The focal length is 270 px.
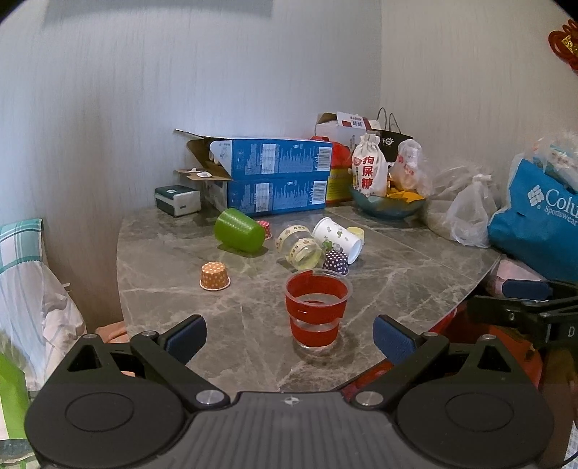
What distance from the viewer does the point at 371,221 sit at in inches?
27.99

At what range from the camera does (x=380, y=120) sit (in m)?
1.048

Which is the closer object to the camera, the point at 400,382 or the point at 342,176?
the point at 400,382

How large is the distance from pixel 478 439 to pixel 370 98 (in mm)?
1316

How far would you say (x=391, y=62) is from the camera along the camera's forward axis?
0.952m

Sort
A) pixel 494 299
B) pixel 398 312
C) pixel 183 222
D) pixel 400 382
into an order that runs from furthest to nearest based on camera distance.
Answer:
pixel 183 222, pixel 398 312, pixel 494 299, pixel 400 382

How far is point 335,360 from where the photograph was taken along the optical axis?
27.7 centimetres

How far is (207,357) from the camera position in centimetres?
27.0

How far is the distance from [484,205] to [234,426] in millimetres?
850

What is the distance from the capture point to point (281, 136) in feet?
2.981

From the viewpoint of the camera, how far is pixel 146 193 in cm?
72.5

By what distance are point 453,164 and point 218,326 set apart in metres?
0.829

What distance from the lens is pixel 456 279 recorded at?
442 mm

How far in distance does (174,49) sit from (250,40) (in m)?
0.258

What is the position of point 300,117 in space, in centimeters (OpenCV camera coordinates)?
(4.4, -51.5, 91.5)

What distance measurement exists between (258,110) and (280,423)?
0.936 metres

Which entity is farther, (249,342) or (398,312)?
(398,312)

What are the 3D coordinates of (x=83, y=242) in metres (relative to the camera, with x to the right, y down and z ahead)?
(-0.632, -0.038, 0.655)

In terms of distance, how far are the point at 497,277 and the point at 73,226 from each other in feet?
3.941

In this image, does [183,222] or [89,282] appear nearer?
[183,222]

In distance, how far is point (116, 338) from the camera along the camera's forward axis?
658 mm

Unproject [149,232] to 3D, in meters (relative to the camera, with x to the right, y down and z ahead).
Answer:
(-0.331, -0.055, 0.577)

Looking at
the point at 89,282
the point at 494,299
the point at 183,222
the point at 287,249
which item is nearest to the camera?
the point at 494,299
